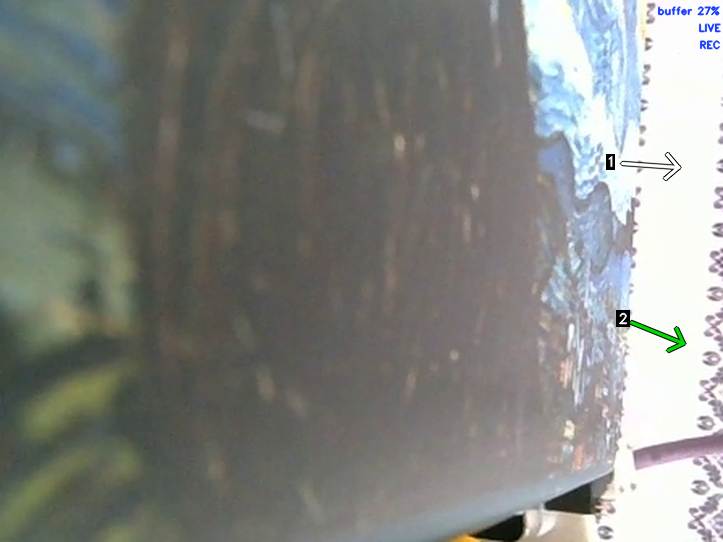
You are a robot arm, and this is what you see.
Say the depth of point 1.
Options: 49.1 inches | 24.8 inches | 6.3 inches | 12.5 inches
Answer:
24.8 inches
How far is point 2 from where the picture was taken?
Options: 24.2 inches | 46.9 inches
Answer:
24.2 inches
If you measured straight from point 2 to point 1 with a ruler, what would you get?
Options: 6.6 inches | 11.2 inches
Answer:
6.6 inches
